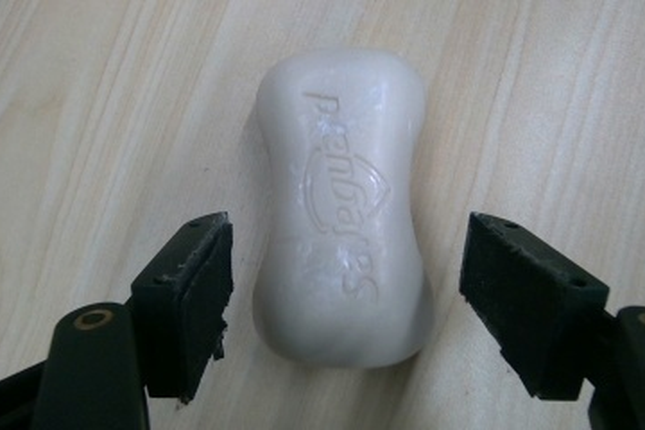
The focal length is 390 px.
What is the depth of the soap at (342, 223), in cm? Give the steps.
Actual span: about 8.9 cm
Edge pixels: (342, 49), (342, 366)
Span in pixels = 366 - 49 = 317 px
Distance = focal length * actual span / span in pixels = 390 * 8.9 / 317 = 10.9 cm
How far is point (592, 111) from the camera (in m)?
0.130
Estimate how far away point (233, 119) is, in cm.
14.0
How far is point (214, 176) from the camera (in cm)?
13.8
